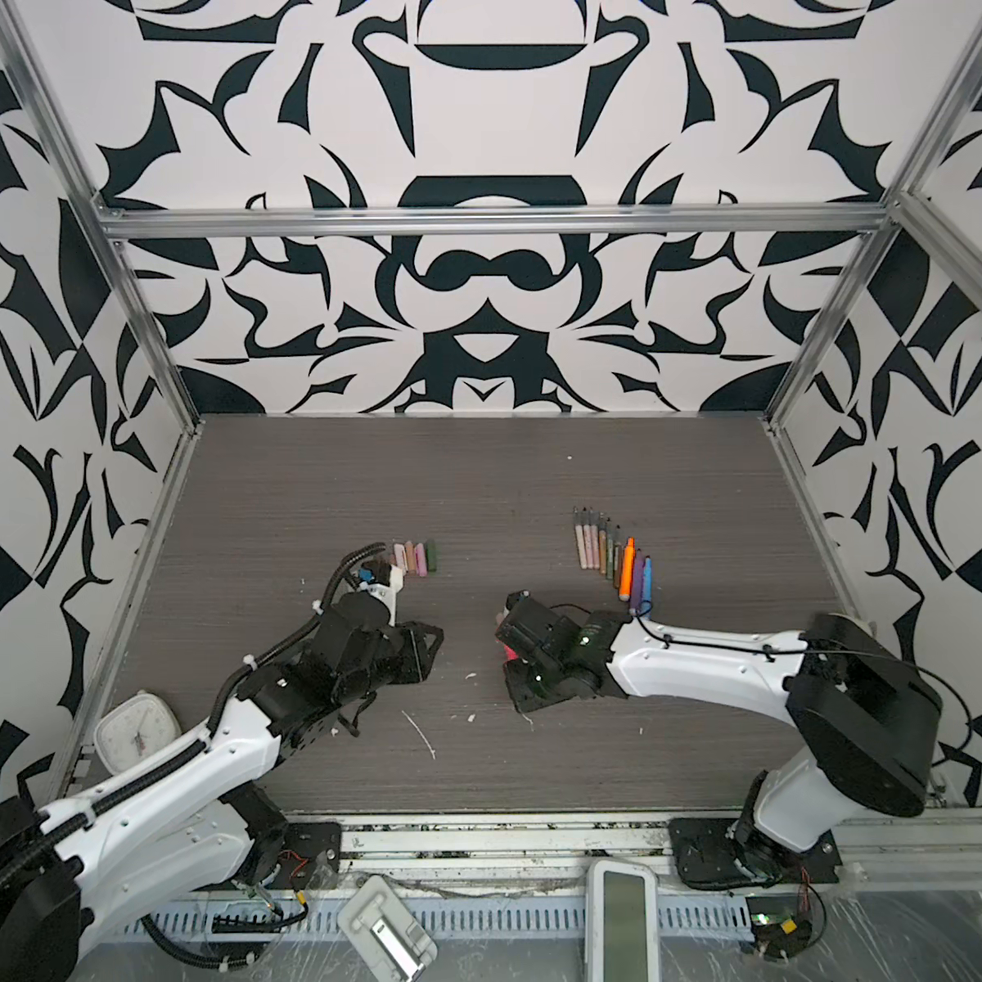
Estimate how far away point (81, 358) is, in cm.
93.9
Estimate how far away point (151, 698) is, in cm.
83.3
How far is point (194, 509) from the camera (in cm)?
111.4
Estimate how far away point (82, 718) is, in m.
0.909
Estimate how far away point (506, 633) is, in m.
0.702
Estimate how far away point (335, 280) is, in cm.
105.6
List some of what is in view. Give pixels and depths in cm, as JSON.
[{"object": "green pen beige body", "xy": [578, 517], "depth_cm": 107.9}, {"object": "white clamp device", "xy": [374, 909], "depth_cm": 69.9}, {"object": "green lit circuit board", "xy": [781, 927], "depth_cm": 71.1}, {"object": "white tablet device", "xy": [623, 897], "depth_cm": 68.8}]
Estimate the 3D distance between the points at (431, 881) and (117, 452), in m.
0.812
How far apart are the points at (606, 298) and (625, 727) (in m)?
0.700
